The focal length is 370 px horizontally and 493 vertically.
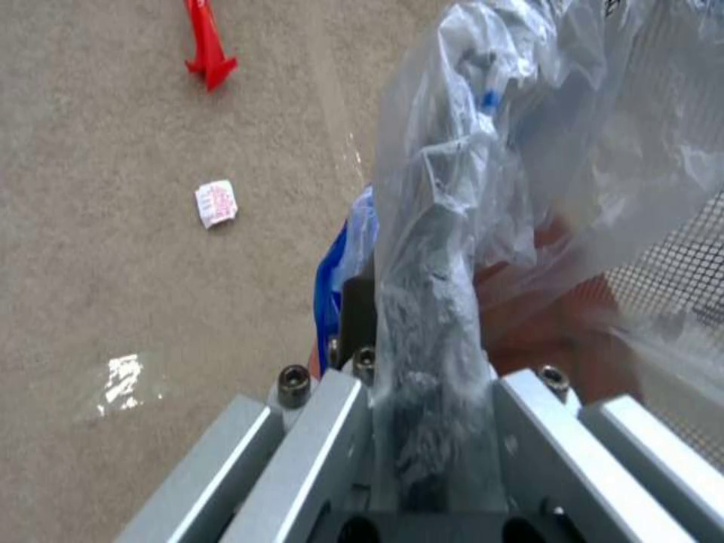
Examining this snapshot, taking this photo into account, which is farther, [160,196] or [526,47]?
[160,196]

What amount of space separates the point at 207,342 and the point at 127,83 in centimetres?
29.7

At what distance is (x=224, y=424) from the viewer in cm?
8.2

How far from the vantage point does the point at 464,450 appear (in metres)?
0.091

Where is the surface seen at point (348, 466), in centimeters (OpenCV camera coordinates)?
(-0.4, 3.4, 8.5)

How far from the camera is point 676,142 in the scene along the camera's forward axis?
0.497 ft

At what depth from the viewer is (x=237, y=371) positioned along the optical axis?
1.401 feet

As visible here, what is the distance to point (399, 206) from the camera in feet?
0.361

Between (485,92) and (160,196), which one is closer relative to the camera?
(485,92)

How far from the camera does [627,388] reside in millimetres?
194

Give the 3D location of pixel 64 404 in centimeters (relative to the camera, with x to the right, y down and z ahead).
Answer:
(-29.8, 10.0, 36.3)

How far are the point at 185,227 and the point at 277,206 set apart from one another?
0.119 metres

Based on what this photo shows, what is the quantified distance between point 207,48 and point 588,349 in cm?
52.7

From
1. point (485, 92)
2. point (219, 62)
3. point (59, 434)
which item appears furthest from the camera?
point (219, 62)

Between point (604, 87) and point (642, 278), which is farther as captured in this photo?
point (642, 278)

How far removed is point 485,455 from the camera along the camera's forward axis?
9.0 cm

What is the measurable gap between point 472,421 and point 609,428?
0.094 ft

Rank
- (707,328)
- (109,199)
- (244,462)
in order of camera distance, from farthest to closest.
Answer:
(109,199) → (707,328) → (244,462)

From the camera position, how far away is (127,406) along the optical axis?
0.380 metres

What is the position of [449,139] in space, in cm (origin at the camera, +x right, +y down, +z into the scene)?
(2.5, -2.8, 10.7)

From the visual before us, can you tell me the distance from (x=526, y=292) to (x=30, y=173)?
529 mm

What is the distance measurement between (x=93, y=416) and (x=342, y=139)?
0.420 m

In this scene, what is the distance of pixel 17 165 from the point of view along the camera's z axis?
1.373 ft
